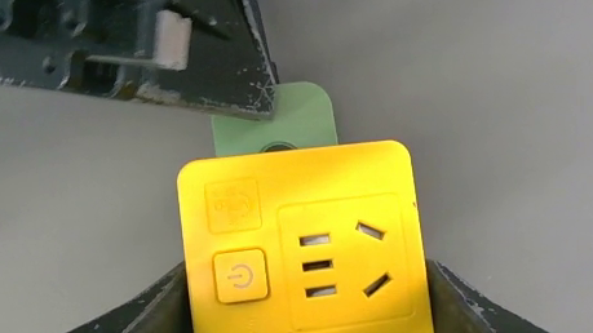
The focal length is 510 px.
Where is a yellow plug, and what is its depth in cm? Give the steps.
Pixel: (304, 243)
Endpoints: (189, 283), (423, 256)
Size in the image = √((423 - 189)² + (283 - 256)²) = 236 px
Real size ≈ 5.6 cm
Distance from the camera = focal length · real size / size in the image = 510 · 5.6 / 236 = 12.1 cm
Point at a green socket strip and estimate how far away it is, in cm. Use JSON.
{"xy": [300, 124], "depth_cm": 18.7}
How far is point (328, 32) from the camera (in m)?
0.22
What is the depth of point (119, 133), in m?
0.21
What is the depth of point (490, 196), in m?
0.22
